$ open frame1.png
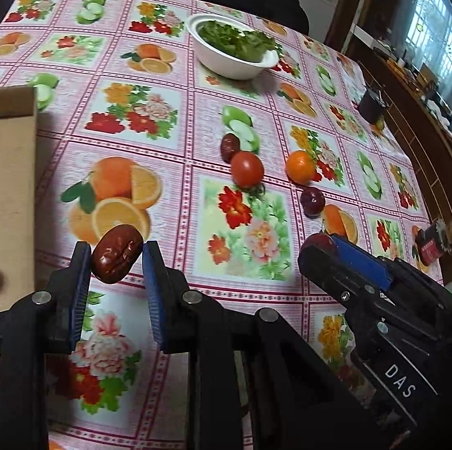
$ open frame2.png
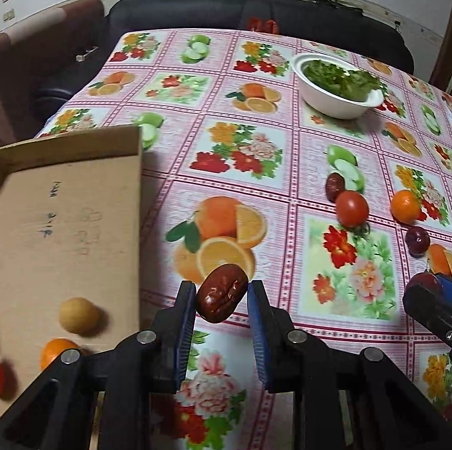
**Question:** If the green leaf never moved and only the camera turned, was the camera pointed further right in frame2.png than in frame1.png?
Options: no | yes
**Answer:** no

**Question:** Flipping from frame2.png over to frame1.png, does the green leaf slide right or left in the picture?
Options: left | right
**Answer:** left

